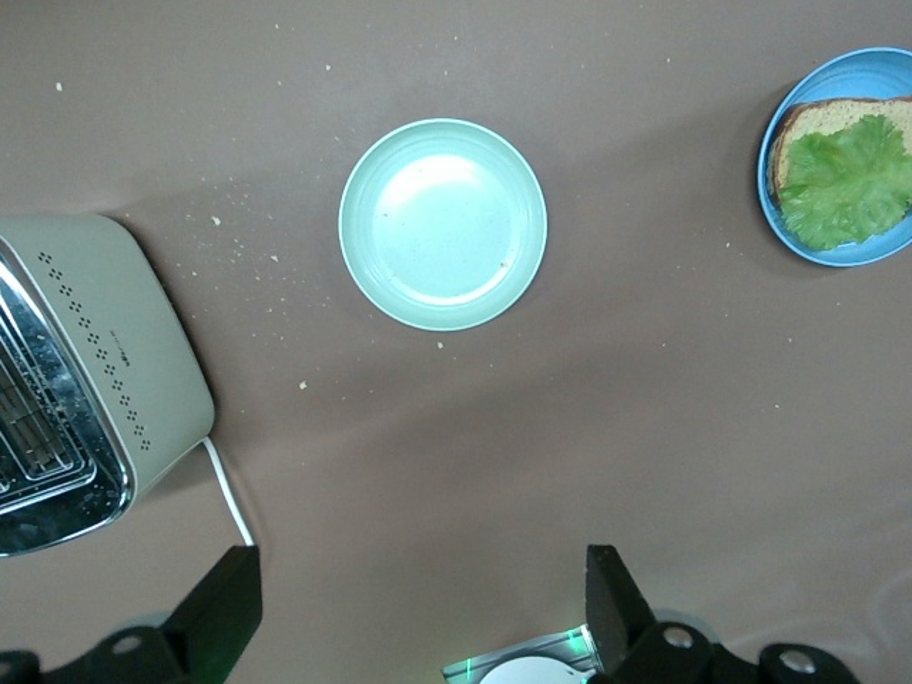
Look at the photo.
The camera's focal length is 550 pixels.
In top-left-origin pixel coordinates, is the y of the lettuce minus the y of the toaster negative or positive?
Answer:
negative
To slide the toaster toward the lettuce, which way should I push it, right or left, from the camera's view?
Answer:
right
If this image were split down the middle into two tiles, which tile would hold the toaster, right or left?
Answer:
left
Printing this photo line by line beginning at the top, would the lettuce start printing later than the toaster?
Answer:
no
